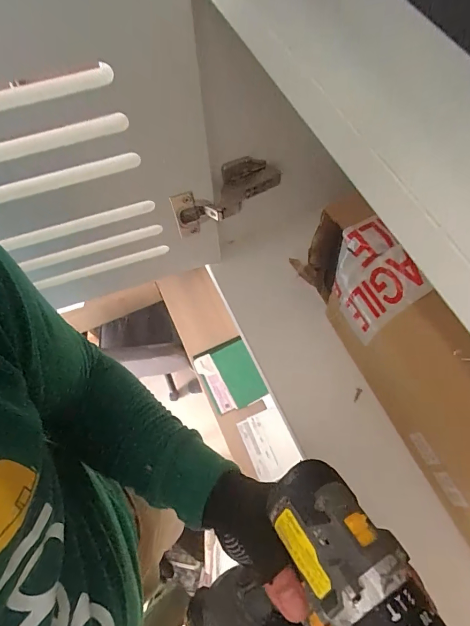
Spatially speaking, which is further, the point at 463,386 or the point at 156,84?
the point at 156,84

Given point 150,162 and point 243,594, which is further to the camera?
point 150,162

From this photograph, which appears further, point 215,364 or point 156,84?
point 215,364

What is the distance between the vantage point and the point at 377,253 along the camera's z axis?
1.048 feet

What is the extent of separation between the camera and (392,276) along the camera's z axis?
31.3 centimetres

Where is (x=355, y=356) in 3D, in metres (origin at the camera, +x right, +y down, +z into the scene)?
(0.123, 0.044, 0.390)

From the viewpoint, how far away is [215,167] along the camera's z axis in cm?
38.6

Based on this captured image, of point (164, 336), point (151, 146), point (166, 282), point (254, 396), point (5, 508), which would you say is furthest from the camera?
point (164, 336)

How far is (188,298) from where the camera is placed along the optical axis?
1.560 m

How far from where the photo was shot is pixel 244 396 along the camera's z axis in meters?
1.337

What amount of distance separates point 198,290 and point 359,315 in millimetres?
1192

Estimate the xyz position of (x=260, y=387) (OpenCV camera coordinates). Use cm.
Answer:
(8.8, 25.9, 132.7)

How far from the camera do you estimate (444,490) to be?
0.334 m

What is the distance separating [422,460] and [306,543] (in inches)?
7.35

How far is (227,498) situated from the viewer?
336 mm

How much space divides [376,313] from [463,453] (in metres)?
0.130

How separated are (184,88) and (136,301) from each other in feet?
4.647

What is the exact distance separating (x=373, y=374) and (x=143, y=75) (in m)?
0.349

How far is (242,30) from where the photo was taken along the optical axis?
196mm

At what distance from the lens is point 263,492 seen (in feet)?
1.065

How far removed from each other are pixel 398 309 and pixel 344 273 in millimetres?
63

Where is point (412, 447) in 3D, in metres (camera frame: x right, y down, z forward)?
(0.165, 0.125, 0.356)

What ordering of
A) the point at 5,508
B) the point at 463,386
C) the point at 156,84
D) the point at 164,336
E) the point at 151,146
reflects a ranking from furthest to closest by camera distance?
the point at 164,336 > the point at 151,146 > the point at 156,84 > the point at 463,386 > the point at 5,508
